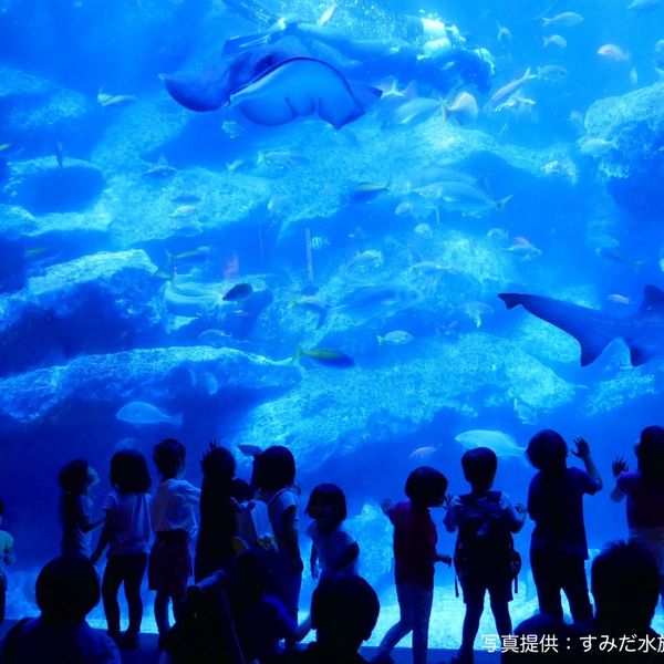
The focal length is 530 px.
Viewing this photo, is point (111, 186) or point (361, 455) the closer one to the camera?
point (361, 455)

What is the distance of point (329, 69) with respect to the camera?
3828mm

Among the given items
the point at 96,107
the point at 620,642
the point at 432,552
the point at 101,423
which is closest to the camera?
the point at 620,642

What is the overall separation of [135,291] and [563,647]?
10.2 m

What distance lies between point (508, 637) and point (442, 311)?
11269 millimetres

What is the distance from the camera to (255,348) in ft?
41.7

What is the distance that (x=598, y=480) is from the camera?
2779 millimetres

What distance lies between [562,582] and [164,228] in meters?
13.4

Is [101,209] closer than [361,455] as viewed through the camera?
No

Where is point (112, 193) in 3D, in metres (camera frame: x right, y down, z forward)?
(-6.69, -4.23, 16.11)

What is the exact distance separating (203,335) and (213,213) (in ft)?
15.4

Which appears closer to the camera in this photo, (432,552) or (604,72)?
(432,552)

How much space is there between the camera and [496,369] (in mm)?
11805

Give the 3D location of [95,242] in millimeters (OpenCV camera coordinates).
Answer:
(-6453, -2433, 14453)

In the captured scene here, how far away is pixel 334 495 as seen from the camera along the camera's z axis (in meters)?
2.64

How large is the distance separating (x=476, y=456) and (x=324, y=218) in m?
12.3

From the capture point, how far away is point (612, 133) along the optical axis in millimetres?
14523

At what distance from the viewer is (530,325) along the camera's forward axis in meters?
14.2

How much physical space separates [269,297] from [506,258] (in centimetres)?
663

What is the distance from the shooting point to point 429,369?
11.7 m

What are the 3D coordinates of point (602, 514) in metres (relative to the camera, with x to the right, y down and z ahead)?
(5.84, 3.93, 11.43)

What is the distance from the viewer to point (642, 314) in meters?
3.47

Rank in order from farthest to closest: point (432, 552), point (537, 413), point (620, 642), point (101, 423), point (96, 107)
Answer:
point (96, 107), point (537, 413), point (101, 423), point (432, 552), point (620, 642)
